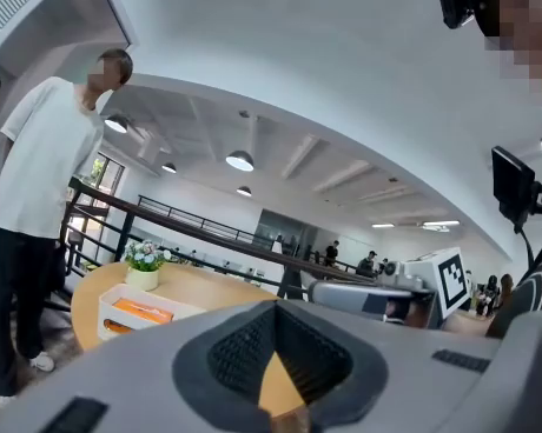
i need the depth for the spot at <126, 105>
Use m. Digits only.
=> 2.73
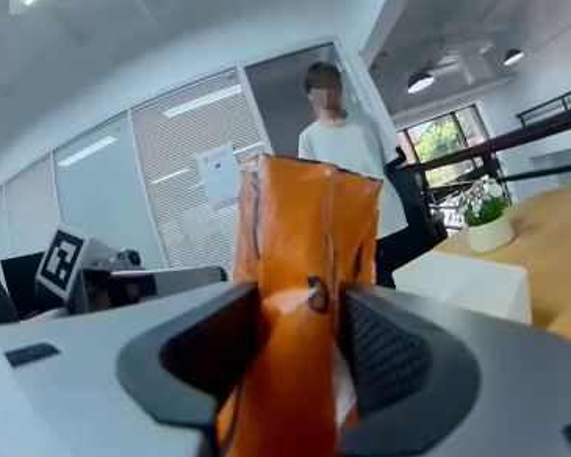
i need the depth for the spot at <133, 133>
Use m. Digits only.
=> 1.59
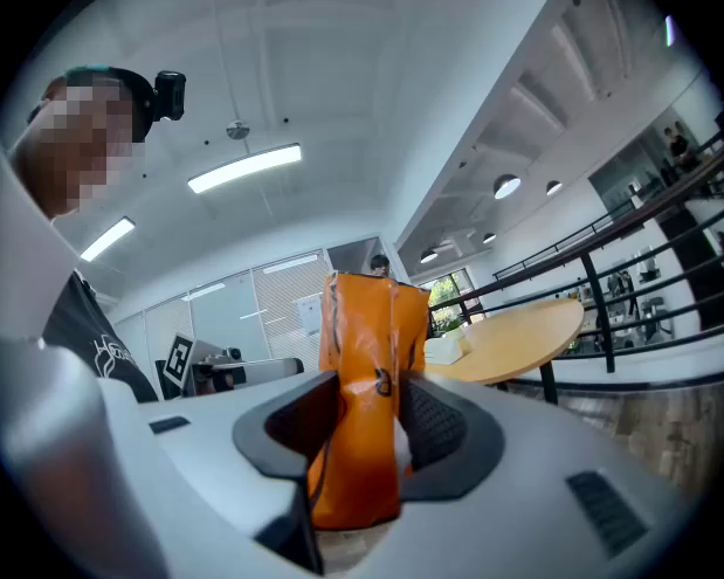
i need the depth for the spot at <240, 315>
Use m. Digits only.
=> 1.89
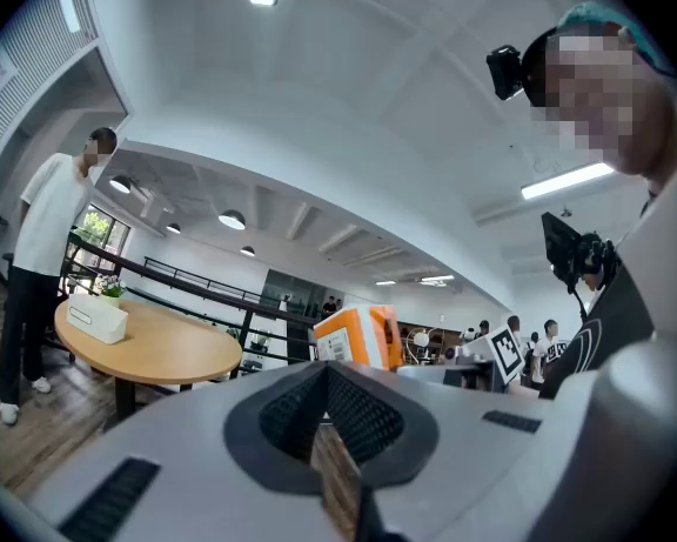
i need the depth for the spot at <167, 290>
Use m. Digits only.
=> 3.79
